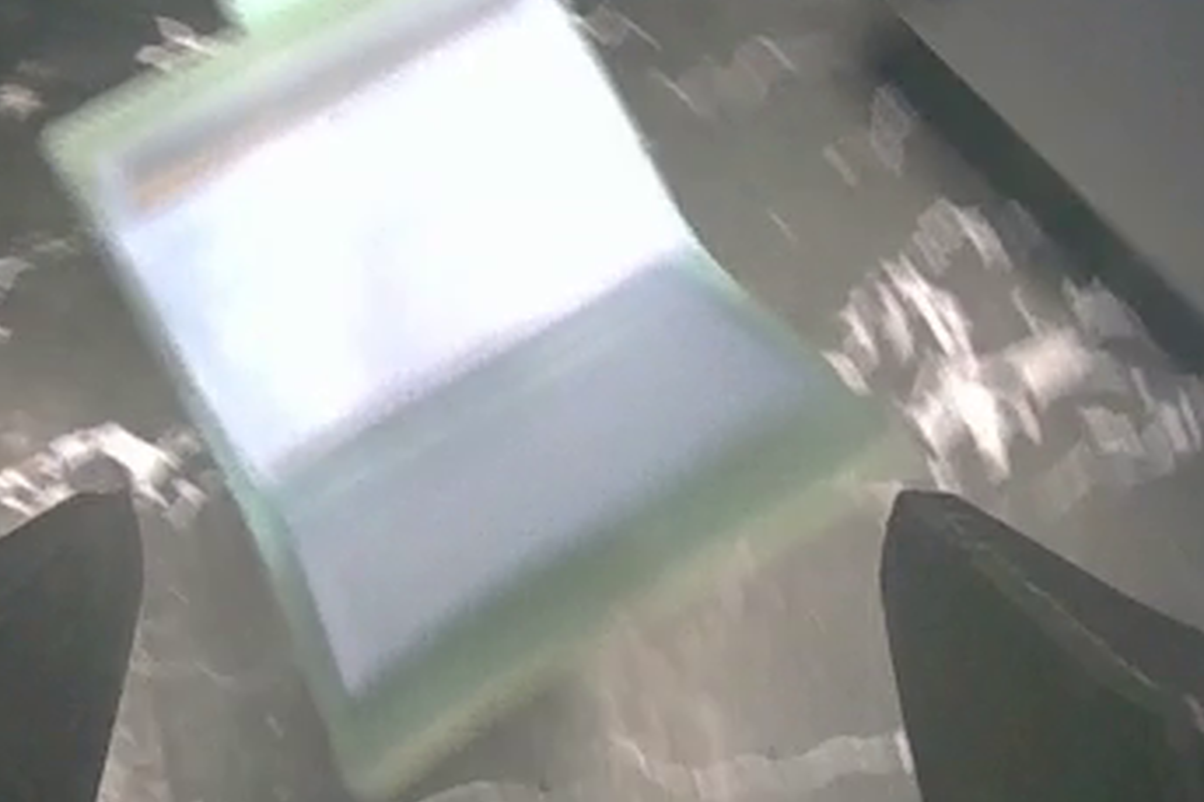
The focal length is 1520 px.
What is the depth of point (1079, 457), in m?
0.312
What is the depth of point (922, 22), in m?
0.290
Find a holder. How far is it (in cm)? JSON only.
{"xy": [442, 351], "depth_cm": 28.2}
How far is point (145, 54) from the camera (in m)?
0.301
